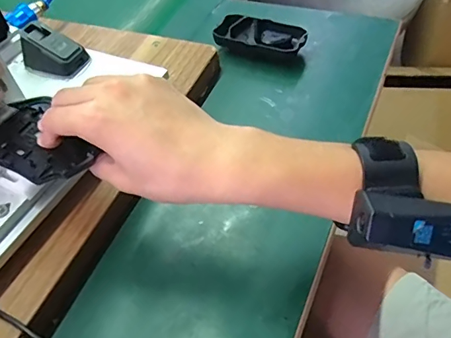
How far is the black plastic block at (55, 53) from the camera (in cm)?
47.4
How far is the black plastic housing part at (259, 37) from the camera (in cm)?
54.0
